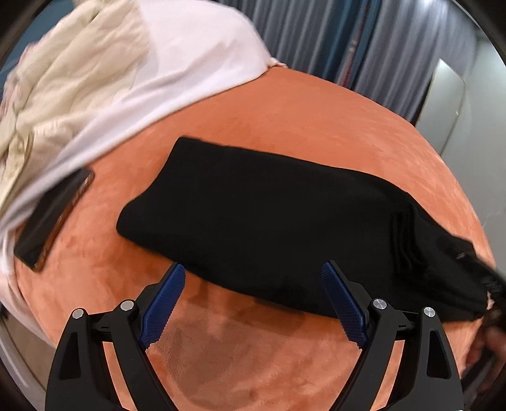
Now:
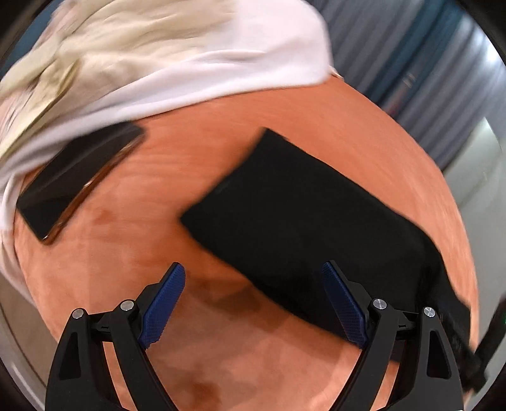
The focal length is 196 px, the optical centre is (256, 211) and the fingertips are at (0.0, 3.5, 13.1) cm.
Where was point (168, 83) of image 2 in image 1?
[106, 126]
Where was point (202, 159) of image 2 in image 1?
[137, 179]
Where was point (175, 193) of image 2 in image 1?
[116, 211]
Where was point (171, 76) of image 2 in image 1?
[107, 120]
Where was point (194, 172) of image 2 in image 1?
[131, 191]
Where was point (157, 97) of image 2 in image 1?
[99, 141]
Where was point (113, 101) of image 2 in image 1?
[65, 155]
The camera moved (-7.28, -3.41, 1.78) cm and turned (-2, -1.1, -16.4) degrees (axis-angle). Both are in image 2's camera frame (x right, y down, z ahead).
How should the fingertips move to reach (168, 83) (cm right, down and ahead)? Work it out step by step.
In image 1: (106, 126)
Lens distortion: too large to triangulate
Depth by eye ≈ 21.2 cm
Right of the camera ≈ -12.4 cm
Down from the camera ≈ -18.1 cm
From the fingertips = (right, down, depth) − fingertips = (-12.4, -18.1, 21.2) − (0.0, 3.5, 13.1) = (-12.4, -21.6, 8.1) cm
Between the fingers? no
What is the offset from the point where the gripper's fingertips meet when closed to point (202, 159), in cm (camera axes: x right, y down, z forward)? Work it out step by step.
In image 1: (137, 179)
Lens distortion: too large to triangulate
Depth by eye ≈ 19.8 cm
Right of the camera ≈ -5.8 cm
Down from the camera ≈ -5.5 cm
From the fingertips = (right, down, depth) − fingertips = (-5.8, -5.5, 19.8) − (0.0, 3.5, 13.1) = (-5.8, -9.0, 6.7) cm
Between the fingers? no
